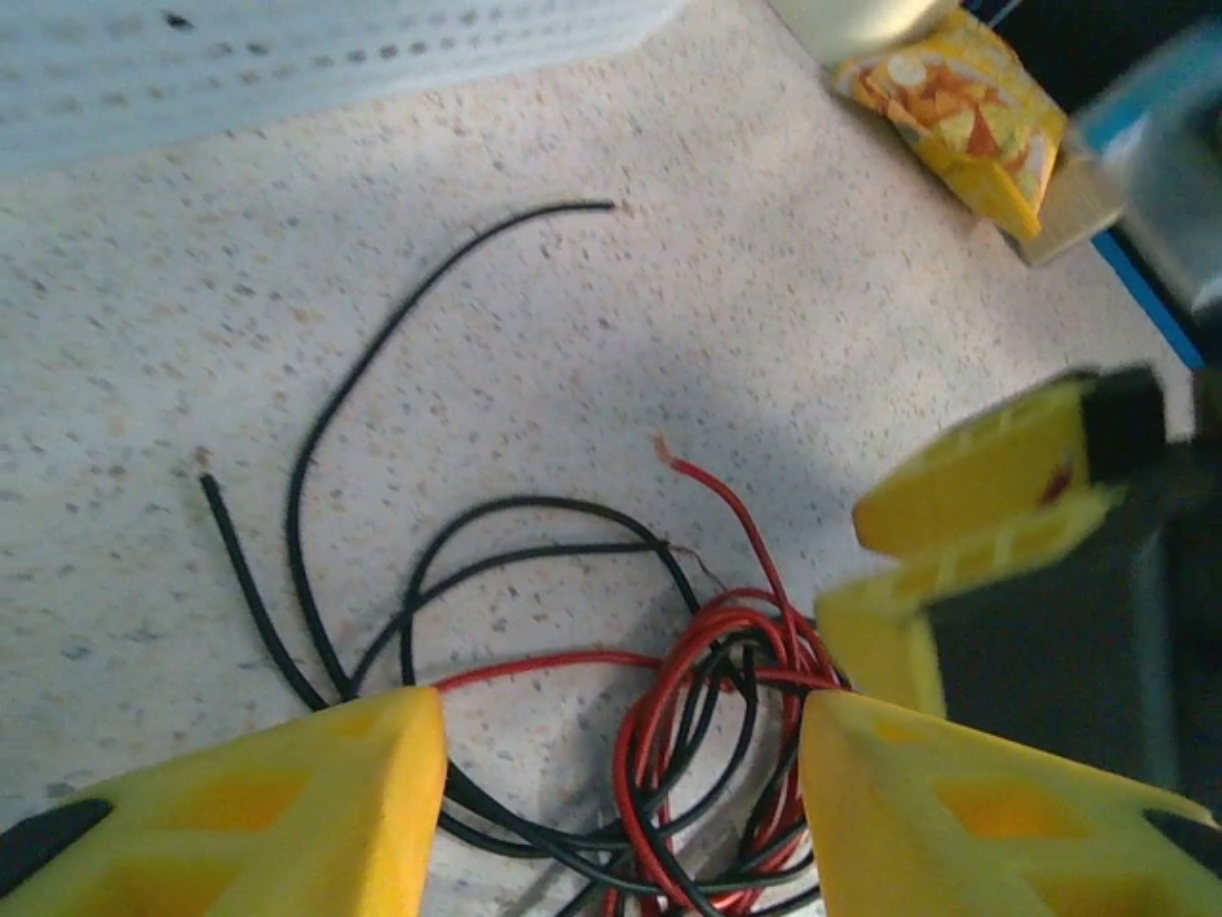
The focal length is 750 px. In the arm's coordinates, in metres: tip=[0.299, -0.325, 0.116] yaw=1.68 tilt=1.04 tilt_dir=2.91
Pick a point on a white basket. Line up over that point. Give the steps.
White basket: at (100, 75)
Spot straight below the gripper: (409, 777)
Error right in the picture ≈ -0.095 m
Error up in the picture ≈ 0.130 m
Picture right, in the arm's axes = (cos(yaw), sin(yaw)) = (cos(1.68), sin(1.68)) = (-0.109, 0.994)
Picture up, in the arm's axes = (-sin(yaw), cos(yaw)) = (-0.994, -0.109)
Move = error right × picture right + error up × picture up = -0.095 × (-0.109, 0.994) + 0.130 × (-0.994, -0.109) = (-0.119, -0.109) m
Goal = tip + move = (0.299, -0.325) + (-0.119, -0.109) = (0.180, -0.434) m
Length of the move = √((-0.119)² + (-0.109)²) = 0.161 m
Lined up to begin with (within 0.02 m)? 0.161 ≥ 0.02, so no
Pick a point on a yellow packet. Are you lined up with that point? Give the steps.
Yellow packet: at (961, 96)
Spot straight below the gripper: (409, 777)
Error right in the picture ≈ 0.227 m
Error up in the picture ≈ 0.325 m
Picture right, in the arm's axes = (cos(yaw), sin(yaw)) = (cos(1.68), sin(1.68)) = (-0.109, 0.994)
Picture up, in the arm's axes = (-sin(yaw), cos(yaw)) = (-0.994, -0.109)
Move = error right × picture right + error up × picture up = 0.227 × (-0.109, 0.994) + 0.325 × (-0.994, -0.109) = (-0.348, 0.190) m
Goal = tip + move = (0.299, -0.325) + (-0.348, 0.190) = (-0.049, -0.135) m
Length of the move = √((-0.348)² + 0.190²) = 0.396 m
Lined up (within 0.02 m)? 0.396 ≥ 0.02, so no
